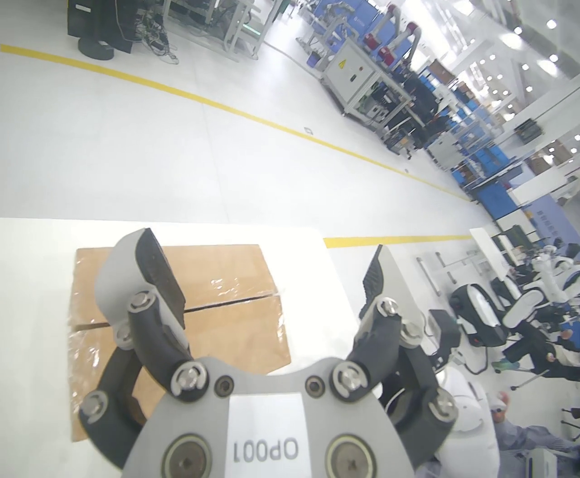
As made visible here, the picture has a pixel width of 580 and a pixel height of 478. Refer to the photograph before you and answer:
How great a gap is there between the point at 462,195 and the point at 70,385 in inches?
376.54

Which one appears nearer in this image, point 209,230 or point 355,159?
point 209,230

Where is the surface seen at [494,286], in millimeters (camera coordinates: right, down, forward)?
(4198, 983, 3895)

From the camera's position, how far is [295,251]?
759 millimetres

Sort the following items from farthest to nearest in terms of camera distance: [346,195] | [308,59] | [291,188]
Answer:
[308,59], [346,195], [291,188]

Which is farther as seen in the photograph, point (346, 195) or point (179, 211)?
point (346, 195)

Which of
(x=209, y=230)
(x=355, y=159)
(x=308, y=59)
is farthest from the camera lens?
(x=308, y=59)

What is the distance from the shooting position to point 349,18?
450.7 centimetres

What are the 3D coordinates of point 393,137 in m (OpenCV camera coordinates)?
(2.549, -2.131, 4.602)

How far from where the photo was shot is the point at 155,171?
1.346 metres

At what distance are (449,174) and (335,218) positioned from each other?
7830 mm

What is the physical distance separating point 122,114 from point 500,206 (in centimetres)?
1039.9

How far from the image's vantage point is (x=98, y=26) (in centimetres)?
147.4

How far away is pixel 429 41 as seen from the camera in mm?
5458

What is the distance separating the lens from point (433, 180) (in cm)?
561.8

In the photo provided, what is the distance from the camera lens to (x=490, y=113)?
239.21 inches

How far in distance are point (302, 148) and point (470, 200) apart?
822.2cm

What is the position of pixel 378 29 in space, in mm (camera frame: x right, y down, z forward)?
(1993, -3989, 3895)

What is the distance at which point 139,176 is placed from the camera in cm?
127.0

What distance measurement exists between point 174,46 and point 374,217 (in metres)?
2.947

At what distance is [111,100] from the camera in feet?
4.663

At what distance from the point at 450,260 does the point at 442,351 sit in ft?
12.741

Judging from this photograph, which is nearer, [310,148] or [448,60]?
[310,148]
